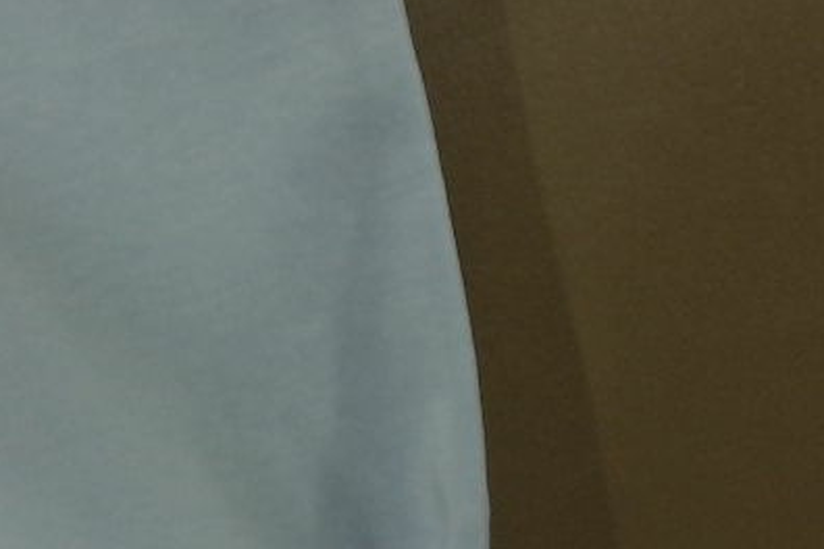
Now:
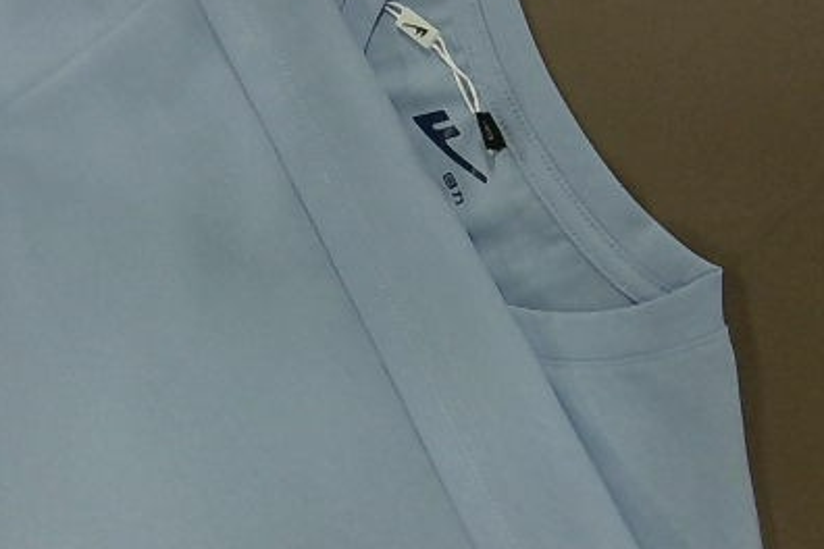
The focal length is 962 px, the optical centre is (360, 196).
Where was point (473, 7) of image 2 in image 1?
out of view
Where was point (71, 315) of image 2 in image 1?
out of view
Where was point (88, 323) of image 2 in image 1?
out of view
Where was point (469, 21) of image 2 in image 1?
out of view
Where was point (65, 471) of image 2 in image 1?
out of view
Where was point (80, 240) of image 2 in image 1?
out of view
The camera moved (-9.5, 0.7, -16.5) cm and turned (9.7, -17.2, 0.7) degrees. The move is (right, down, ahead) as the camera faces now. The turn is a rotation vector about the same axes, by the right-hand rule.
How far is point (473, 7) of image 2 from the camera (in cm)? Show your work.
Match in image 1: out of view, so can't triangulate
Depth ≈ 35.1 cm
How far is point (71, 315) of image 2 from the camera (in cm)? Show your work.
Match in image 1: out of view, so can't triangulate
Depth ≈ 40.6 cm
